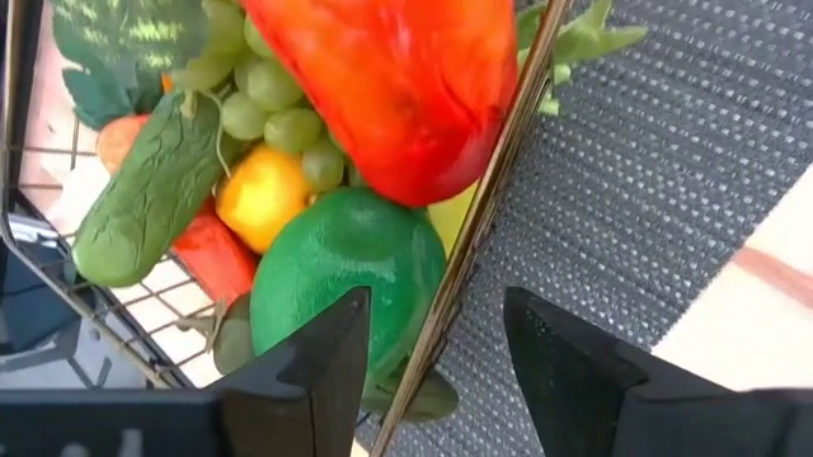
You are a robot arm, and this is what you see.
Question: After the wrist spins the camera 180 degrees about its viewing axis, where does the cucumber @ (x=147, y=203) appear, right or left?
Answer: right

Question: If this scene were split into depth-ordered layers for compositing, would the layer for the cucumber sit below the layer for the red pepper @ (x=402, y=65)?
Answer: yes

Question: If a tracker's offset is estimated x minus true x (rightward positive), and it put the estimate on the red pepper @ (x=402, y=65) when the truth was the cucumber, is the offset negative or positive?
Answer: positive

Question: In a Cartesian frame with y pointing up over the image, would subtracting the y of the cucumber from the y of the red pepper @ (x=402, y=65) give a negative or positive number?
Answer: positive

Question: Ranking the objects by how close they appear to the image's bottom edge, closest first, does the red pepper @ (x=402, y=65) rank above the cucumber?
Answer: no

